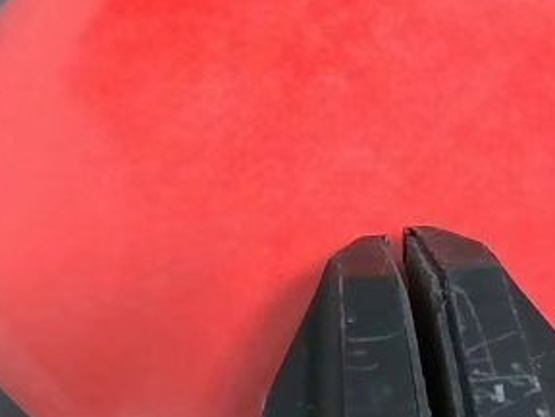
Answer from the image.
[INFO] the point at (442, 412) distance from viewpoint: 6.6 cm.
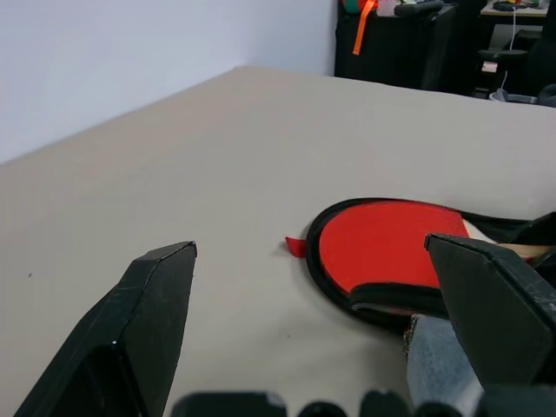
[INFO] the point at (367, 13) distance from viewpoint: 94.7 cm.
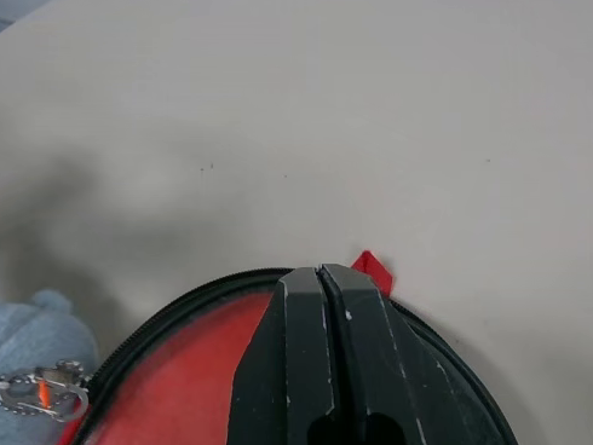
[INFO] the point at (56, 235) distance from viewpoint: 29.4 cm.
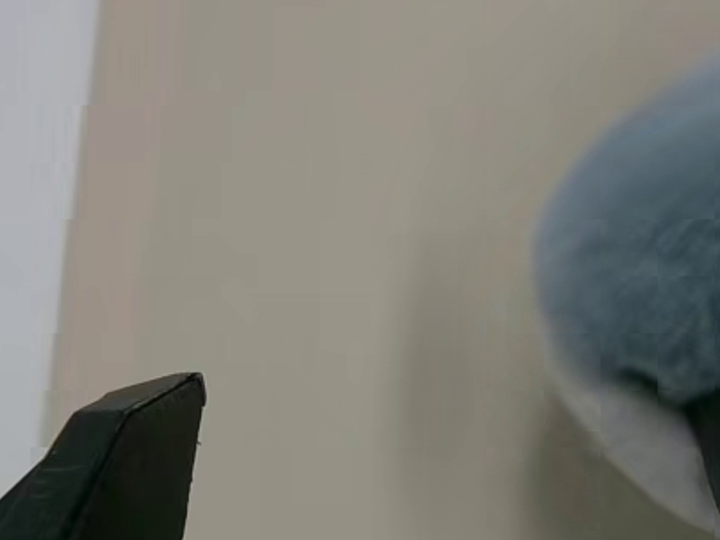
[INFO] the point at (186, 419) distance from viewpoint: 9.6 cm.
